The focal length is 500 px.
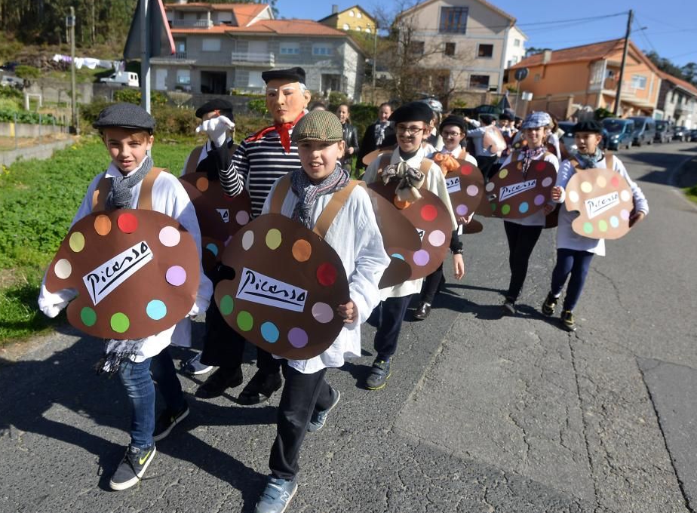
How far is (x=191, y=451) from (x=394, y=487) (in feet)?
3.80

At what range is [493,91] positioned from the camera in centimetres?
4193

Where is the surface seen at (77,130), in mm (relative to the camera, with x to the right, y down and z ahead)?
(-10638, -4929, 19564)

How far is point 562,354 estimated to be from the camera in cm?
426

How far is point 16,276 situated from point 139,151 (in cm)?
324

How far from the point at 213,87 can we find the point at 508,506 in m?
48.6

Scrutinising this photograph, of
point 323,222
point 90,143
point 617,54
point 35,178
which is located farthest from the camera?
point 617,54

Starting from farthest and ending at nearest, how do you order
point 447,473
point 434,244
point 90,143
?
1. point 90,143
2. point 434,244
3. point 447,473

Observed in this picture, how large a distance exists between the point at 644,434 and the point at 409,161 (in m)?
2.39

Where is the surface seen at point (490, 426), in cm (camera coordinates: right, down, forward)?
(91, 109, 317)

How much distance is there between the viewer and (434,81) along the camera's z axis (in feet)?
109

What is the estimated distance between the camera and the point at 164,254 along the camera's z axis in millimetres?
2385

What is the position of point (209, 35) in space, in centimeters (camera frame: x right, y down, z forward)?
(-1217, -1936, 4359)

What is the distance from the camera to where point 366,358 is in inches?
160

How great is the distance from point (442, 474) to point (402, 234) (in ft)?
4.33

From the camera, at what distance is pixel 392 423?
3.17m

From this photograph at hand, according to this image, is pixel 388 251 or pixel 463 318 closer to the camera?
pixel 388 251

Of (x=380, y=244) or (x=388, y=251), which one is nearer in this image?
(x=380, y=244)

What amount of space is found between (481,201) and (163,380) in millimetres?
3280

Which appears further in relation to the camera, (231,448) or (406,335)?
(406,335)

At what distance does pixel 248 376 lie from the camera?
3711mm

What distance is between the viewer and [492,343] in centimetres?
441

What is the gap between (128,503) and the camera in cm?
242
